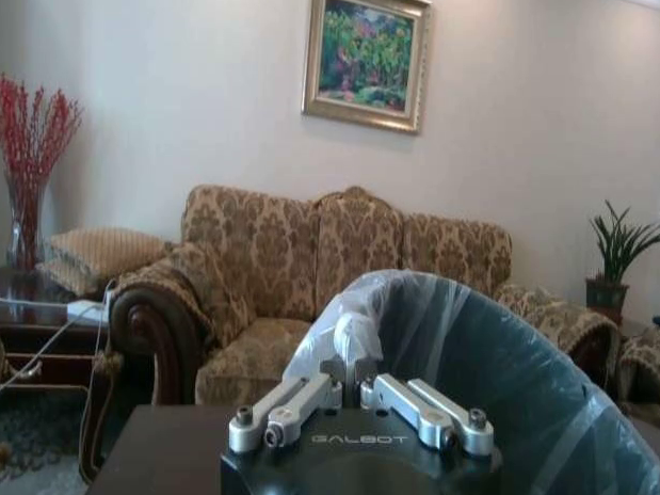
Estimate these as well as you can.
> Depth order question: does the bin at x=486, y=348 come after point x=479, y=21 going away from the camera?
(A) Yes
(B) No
B
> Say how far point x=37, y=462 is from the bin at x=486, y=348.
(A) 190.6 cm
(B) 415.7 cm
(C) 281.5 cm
A
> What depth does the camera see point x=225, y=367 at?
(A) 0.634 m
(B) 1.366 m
B
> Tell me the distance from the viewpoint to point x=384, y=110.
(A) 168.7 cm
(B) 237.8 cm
B
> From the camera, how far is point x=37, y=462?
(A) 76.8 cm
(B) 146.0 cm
B
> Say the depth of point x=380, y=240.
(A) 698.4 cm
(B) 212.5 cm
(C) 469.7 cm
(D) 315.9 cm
B
